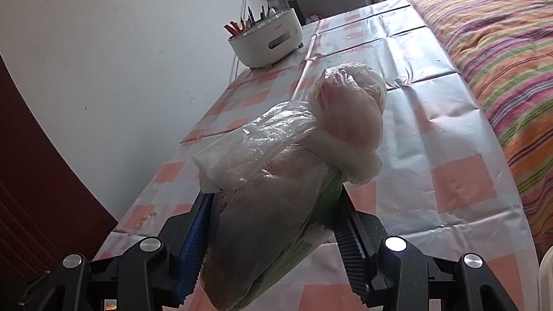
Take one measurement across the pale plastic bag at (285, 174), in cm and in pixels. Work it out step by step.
True span ≈ 6.0 cm
Edge pixels: (246, 124), (330, 233)
Apparent span = √((330 − 246)² + (233 − 124)²) = 138 px
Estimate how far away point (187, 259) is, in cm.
7.4
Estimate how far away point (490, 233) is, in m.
0.15
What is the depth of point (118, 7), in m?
0.71
